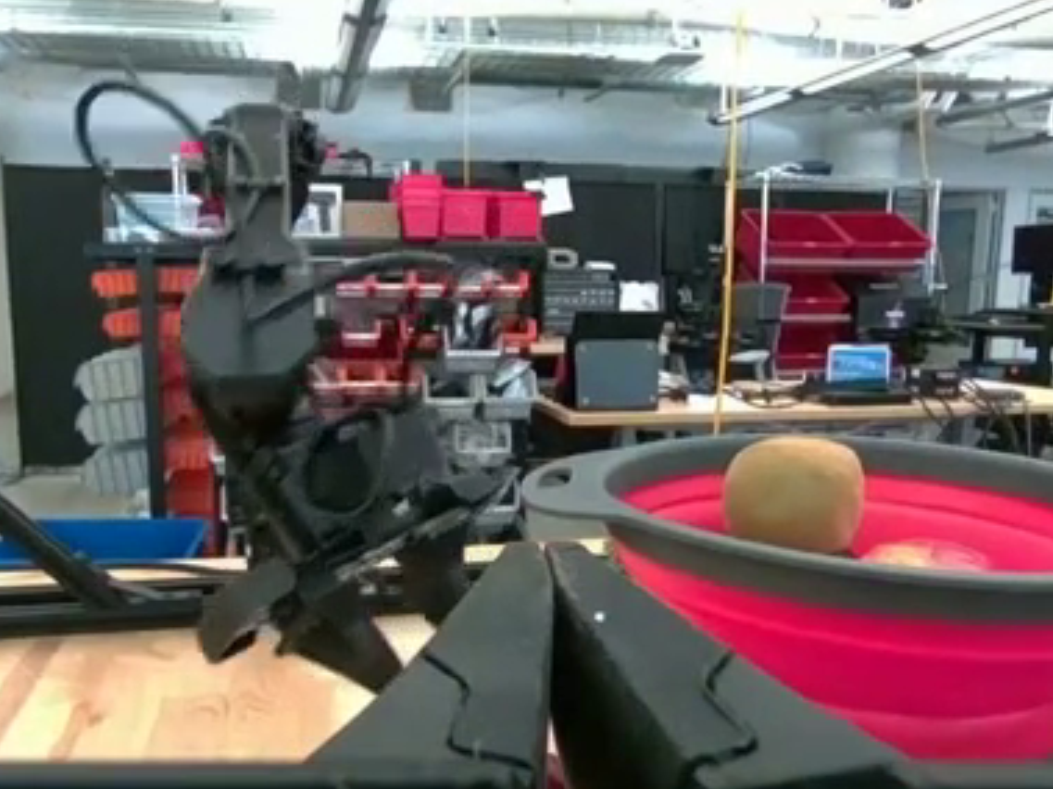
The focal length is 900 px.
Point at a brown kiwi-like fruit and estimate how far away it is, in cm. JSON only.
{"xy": [796, 479], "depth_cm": 32.0}
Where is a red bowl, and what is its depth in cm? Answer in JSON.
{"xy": [957, 659], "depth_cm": 24.2}
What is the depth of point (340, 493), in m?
0.44
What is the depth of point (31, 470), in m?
4.37
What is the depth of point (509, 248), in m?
2.43
